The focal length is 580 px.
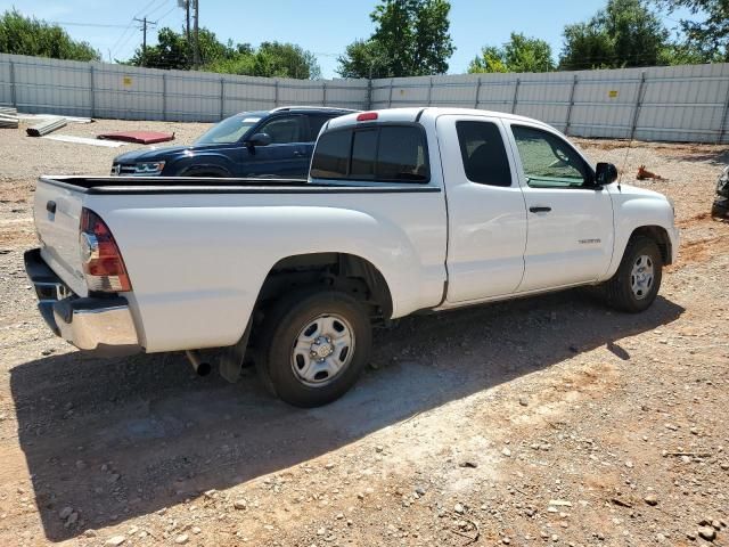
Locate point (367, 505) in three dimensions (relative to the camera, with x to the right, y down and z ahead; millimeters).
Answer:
(14, 1136, 2848)

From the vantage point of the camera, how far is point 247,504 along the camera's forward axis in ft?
9.30

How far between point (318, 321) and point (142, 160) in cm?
601

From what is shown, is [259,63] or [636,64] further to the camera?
[259,63]

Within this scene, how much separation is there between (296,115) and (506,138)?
5.71 m

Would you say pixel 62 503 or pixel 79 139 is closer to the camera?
pixel 62 503

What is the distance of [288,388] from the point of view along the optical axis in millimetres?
3545

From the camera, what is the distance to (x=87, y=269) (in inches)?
113

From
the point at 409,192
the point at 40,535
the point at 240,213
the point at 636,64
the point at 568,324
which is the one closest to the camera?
the point at 40,535

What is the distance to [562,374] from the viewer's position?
14.3 ft

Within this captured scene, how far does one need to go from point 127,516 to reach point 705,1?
2567 cm

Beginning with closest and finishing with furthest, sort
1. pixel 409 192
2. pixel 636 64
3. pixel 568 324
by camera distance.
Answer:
pixel 409 192 < pixel 568 324 < pixel 636 64

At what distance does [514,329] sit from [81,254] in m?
3.66

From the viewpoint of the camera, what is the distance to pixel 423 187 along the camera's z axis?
12.9 ft

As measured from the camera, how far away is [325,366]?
371cm

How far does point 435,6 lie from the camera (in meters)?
54.7

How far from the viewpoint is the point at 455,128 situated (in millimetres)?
4254

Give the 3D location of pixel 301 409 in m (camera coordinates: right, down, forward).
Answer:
(-0.41, 0.87, 3.73)

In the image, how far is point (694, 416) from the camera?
3.76 meters

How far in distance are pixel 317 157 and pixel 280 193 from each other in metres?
2.10

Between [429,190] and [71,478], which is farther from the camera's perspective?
[429,190]

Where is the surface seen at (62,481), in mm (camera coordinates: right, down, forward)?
(-1528, 1050, 2936)

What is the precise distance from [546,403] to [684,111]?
21.5 meters
